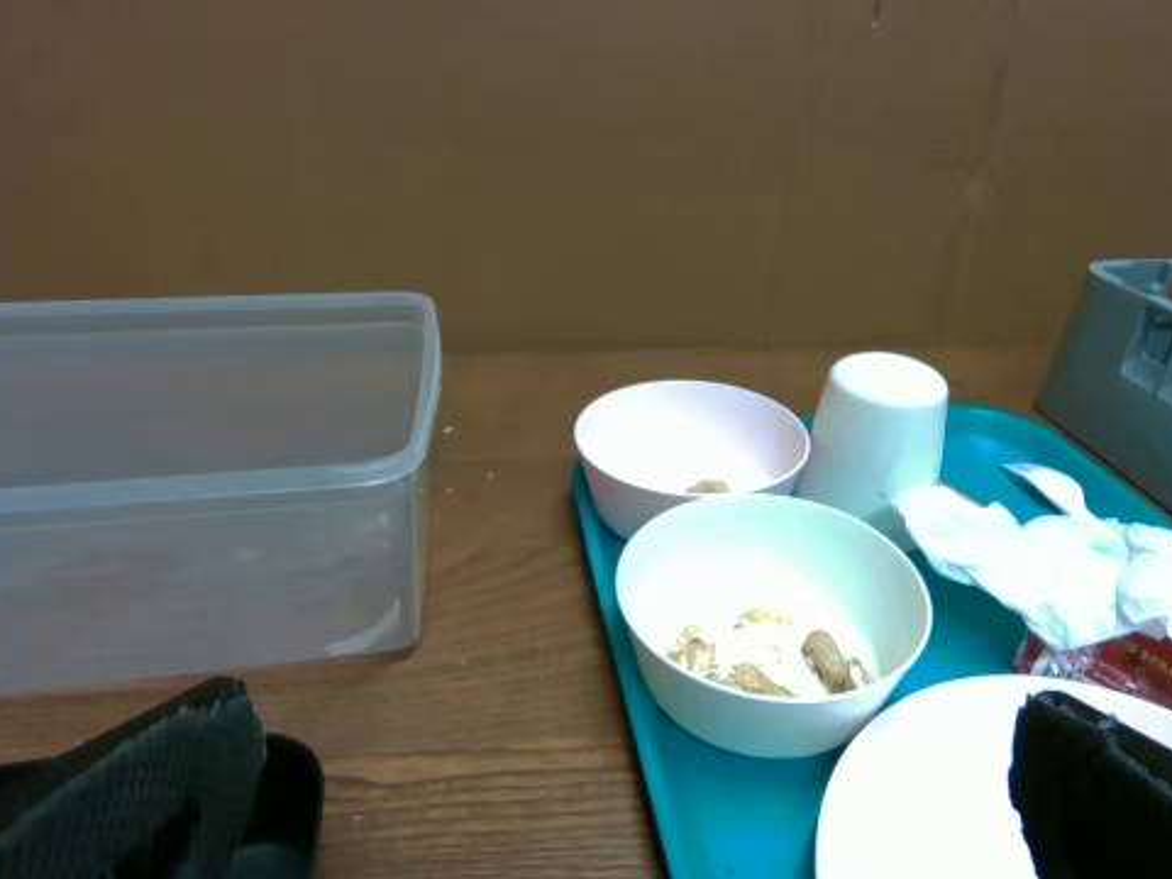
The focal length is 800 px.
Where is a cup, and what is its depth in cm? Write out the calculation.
Pixel: (877, 428)
Opposite edges: (814, 426), (941, 462)
Apparent size = √((941 − 814)² + (462 − 426)²) = 132 px
Real size ≈ 6.4 cm
Distance = focal length × real size ÷ apparent size = 800 × 6.4 ÷ 132 = 38.8 cm
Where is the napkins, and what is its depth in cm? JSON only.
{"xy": [1102, 575], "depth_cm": 31.9}
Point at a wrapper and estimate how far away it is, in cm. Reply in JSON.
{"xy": [1102, 660], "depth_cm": 30.3}
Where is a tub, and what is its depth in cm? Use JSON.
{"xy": [152, 489], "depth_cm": 26.4}
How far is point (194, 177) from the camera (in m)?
0.528
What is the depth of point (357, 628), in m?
0.321
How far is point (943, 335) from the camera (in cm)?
65.5
